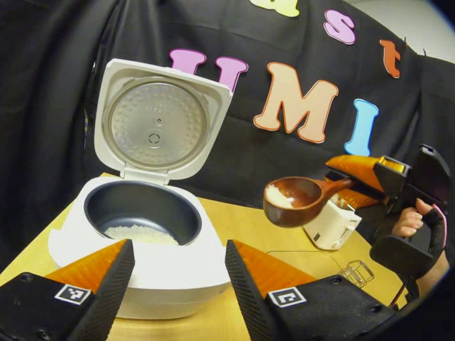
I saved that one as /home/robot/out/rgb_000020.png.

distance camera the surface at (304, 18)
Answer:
About 23.4 inches
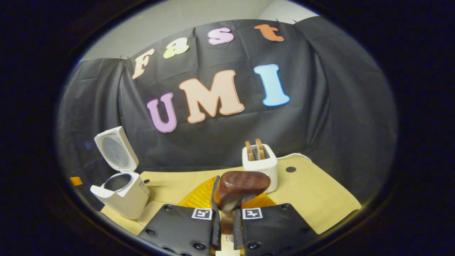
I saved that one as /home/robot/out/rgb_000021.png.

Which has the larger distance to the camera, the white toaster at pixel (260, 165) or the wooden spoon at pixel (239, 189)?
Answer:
The white toaster
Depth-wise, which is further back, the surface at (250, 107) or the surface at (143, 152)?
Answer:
The surface at (143, 152)
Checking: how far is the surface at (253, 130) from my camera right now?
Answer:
About 26.0 inches
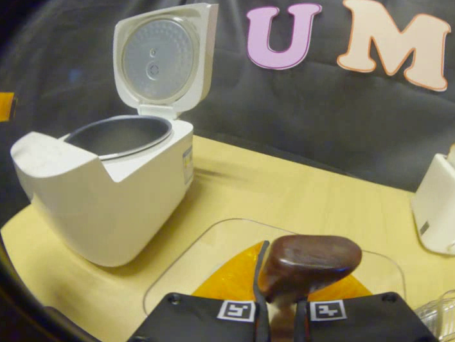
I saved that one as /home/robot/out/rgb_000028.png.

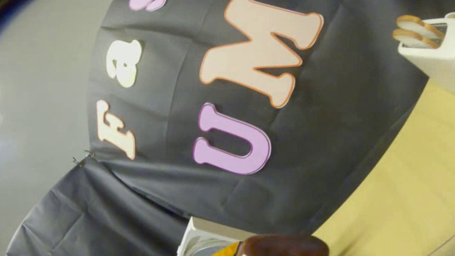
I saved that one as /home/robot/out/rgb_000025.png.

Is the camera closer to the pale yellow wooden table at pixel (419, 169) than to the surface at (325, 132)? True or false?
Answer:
True
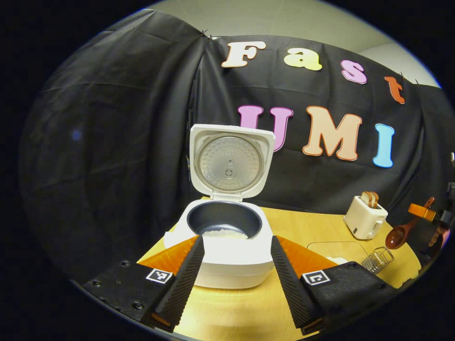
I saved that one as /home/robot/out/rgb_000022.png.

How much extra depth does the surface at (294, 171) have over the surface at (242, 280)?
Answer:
About 20.9 inches
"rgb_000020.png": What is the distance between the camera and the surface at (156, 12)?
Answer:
About 21.3 inches
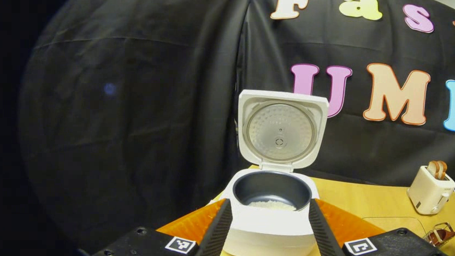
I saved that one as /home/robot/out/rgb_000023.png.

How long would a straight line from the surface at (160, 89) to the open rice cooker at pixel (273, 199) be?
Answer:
About 22.8 inches
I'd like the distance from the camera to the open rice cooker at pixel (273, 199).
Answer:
About 18.1 inches
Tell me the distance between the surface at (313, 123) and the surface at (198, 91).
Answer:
About 20.8 inches
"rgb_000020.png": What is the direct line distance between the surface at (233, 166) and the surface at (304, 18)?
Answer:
About 30.8 inches
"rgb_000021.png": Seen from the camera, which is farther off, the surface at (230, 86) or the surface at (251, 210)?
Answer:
The surface at (230, 86)
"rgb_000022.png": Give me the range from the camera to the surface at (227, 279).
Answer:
About 7.9 inches
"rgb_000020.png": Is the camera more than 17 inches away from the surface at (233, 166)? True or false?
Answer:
True
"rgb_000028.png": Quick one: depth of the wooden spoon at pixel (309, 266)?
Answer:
About 2.3 inches
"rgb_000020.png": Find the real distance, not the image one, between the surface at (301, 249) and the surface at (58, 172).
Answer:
About 34.8 inches
